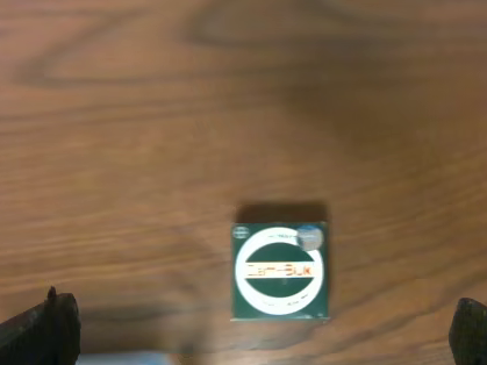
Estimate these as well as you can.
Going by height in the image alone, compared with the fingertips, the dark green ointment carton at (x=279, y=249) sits higher.
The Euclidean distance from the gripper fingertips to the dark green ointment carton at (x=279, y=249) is 15.2 cm.
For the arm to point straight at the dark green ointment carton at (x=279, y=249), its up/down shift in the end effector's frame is 6.7 cm down.
